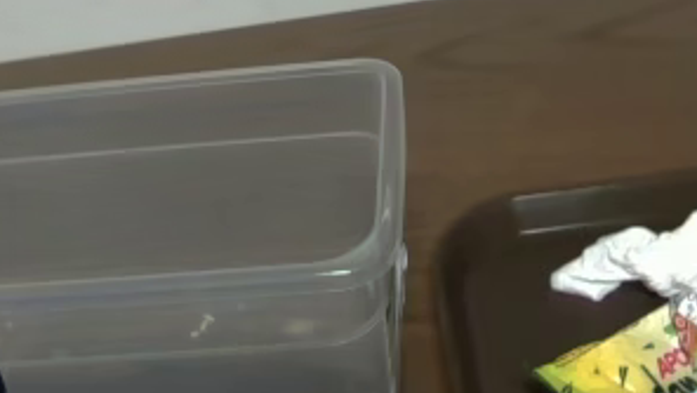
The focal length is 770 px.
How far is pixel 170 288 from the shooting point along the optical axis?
0.224 meters

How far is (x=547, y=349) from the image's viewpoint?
0.998 ft

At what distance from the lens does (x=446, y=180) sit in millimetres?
409

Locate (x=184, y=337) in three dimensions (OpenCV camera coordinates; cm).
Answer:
(-5.0, 4.2, 23.8)

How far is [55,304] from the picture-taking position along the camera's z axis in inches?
9.05

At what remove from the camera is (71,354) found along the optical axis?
0.246 meters

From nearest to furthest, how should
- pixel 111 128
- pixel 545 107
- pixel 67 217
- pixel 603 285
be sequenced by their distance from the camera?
pixel 603 285, pixel 111 128, pixel 67 217, pixel 545 107

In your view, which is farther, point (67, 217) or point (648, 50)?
point (648, 50)

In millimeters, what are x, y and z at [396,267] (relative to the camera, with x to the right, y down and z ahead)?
(16, 22, 249)

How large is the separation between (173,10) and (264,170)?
0.305 metres

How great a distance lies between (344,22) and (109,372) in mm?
398

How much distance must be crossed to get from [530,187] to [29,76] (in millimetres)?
414

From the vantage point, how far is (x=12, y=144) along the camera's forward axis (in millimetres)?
354

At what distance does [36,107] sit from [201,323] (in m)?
0.165

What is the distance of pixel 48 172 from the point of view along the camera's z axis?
0.363 m

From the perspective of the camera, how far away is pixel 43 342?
243 mm

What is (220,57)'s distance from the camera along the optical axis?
0.578 metres

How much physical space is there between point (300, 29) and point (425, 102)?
0.163 meters

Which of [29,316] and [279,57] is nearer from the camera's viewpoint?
[29,316]

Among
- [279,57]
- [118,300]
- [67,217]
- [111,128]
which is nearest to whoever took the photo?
[118,300]

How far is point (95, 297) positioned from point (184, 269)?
0.158m

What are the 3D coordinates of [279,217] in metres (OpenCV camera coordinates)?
(-0.033, 0.009, 0.366)

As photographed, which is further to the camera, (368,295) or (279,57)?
(279,57)
